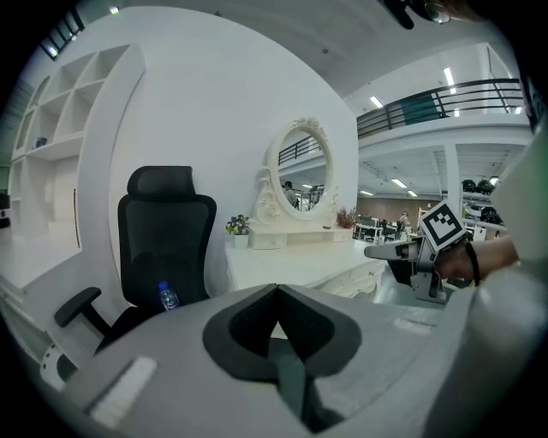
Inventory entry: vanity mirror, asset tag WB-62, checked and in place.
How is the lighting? The scene is brightly and evenly lit.
Could you check if pixel <325, 285> is closer to the camera than 60 cm? Yes.
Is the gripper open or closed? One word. Open
How far is the table at <300, 265> from me, looking through this camera in cm? Roughly is fine. Number only. 49
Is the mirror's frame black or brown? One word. White
Pixel <363, 187> — depth in cm? Roughly is fine. Number only. 424
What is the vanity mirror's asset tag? The vanity mirror's asset tag is WB-62.
